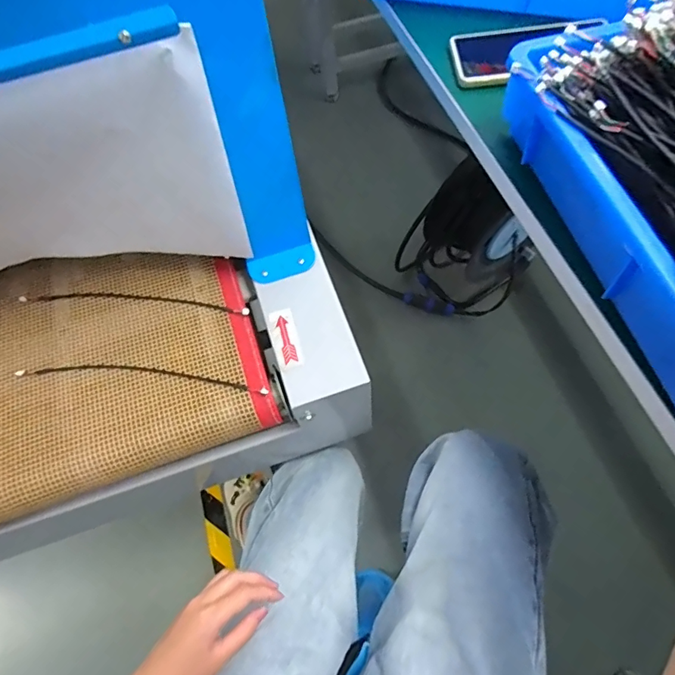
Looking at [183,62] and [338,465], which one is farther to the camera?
[338,465]

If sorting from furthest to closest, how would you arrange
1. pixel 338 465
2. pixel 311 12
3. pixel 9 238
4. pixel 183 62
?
pixel 311 12 > pixel 338 465 > pixel 9 238 > pixel 183 62

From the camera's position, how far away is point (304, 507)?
0.564 meters

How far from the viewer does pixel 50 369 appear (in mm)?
521

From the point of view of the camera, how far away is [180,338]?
52.6 centimetres

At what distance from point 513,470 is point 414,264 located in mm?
768

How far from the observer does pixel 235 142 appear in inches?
15.48

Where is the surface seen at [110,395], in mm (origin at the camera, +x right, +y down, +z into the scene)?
(-250, 63, 506)

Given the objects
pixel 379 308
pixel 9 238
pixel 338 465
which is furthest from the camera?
pixel 379 308

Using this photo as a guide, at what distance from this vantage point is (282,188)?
45.9 centimetres

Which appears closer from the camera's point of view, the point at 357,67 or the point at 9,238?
the point at 9,238

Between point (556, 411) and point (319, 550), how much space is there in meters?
0.674

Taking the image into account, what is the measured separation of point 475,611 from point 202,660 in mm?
250

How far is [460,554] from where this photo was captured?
1.534ft

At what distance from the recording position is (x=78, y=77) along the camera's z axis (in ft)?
1.043

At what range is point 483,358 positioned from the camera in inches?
43.11

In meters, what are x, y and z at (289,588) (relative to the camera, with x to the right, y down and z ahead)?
(-0.052, 0.269, 0.495)

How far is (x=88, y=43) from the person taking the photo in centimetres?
30.0

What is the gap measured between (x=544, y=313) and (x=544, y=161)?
0.756 meters

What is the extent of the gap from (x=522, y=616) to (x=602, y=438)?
1.926ft

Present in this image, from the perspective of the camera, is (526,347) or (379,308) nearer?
(526,347)

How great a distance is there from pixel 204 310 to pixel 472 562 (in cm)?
39.7

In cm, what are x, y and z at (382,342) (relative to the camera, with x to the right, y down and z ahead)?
(11.6, 1.2, 118.0)
